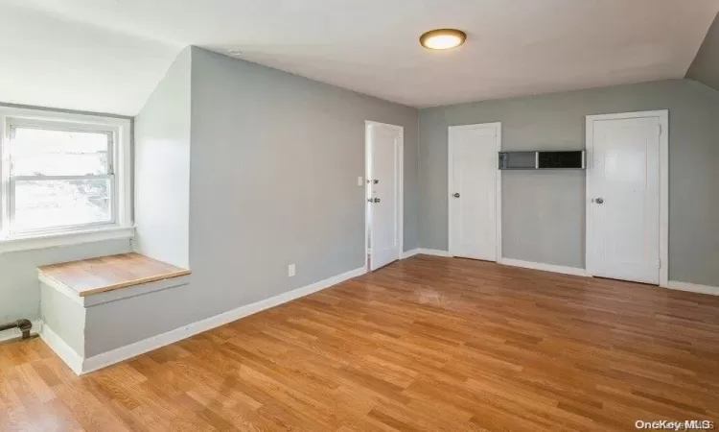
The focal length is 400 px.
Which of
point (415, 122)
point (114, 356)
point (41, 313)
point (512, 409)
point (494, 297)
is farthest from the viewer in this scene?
point (415, 122)

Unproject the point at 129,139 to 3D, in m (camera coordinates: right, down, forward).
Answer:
(-2.16, -0.72, 3.74)

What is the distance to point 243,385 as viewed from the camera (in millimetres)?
2402

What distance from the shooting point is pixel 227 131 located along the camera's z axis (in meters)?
3.39

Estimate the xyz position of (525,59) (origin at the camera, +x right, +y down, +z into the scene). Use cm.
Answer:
(148, -139, 354)

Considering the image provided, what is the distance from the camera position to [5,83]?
9.48 feet

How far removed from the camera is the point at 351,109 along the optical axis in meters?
4.75

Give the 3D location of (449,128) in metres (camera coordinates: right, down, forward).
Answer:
(1.32, -1.30, 5.88)

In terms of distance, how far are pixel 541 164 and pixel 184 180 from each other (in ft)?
13.6

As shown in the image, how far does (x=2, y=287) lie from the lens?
304 cm

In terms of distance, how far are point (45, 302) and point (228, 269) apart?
1393 mm

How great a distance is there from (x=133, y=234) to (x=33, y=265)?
0.77m

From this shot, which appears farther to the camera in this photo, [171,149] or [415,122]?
[415,122]

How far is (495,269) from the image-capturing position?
208 inches

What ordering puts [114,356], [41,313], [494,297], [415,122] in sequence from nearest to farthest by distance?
[114,356], [41,313], [494,297], [415,122]

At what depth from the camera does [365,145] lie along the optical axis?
5.03m

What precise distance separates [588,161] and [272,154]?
12.2 ft

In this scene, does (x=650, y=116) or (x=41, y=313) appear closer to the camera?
(x=41, y=313)

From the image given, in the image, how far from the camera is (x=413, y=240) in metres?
6.18

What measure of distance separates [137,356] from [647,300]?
461cm

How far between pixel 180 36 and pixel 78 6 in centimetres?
65

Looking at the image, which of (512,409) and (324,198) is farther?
(324,198)

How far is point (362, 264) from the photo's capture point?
5062 millimetres
